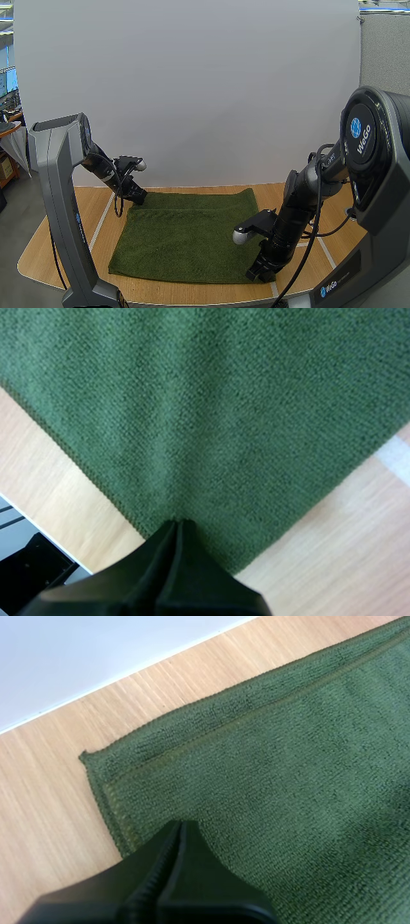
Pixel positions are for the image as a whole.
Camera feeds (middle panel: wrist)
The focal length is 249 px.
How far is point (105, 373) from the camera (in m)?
0.105
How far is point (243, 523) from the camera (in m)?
0.107
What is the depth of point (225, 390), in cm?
9.9
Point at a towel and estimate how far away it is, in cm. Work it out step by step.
Position in the image: (224, 403)
Opposite edges: (55, 440), (386, 440)
Apparent size = 386 - 55 = 331 px
True size ≈ 14.2 cm
Distance = focal length * true size / apparent size = 249 * 14.2 / 331 = 10.7 cm
